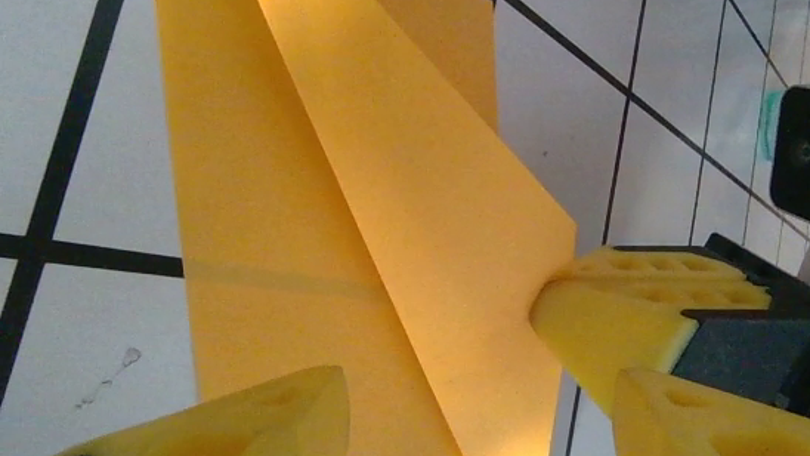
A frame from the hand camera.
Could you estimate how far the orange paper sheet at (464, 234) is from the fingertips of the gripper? 0.060 meters
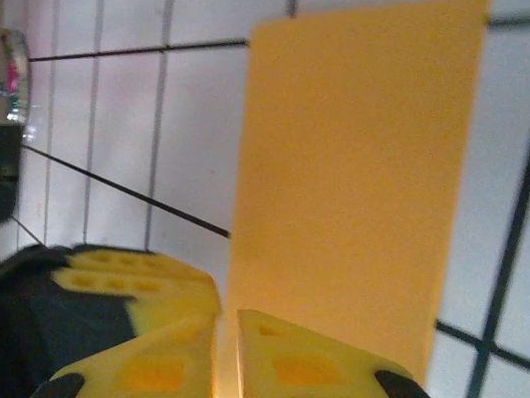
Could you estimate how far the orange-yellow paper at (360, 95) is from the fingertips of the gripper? 0.107 meters
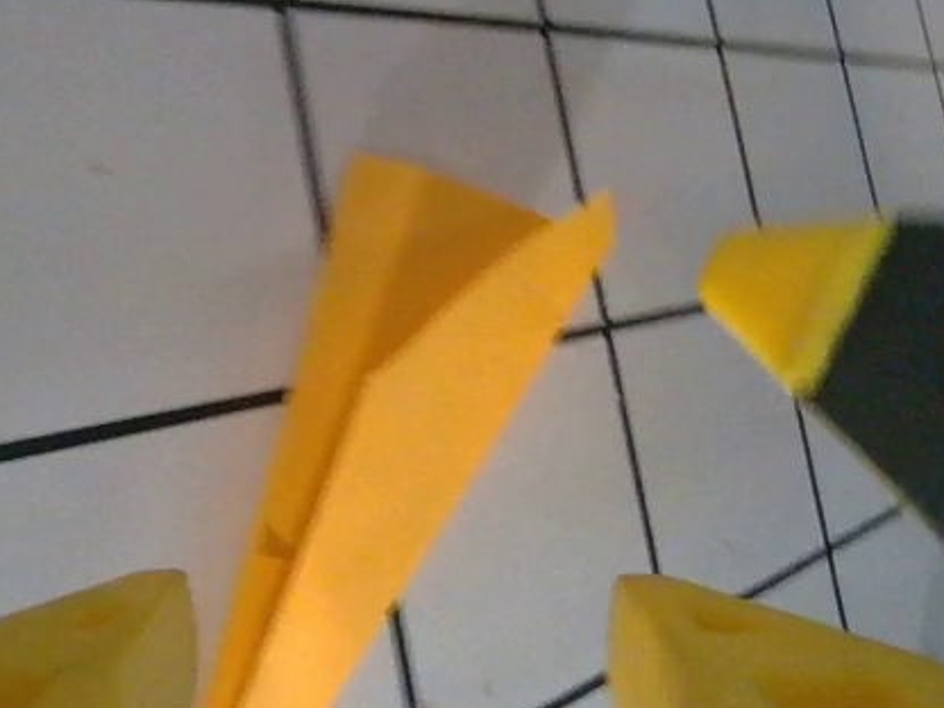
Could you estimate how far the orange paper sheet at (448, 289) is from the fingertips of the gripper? 0.148 meters
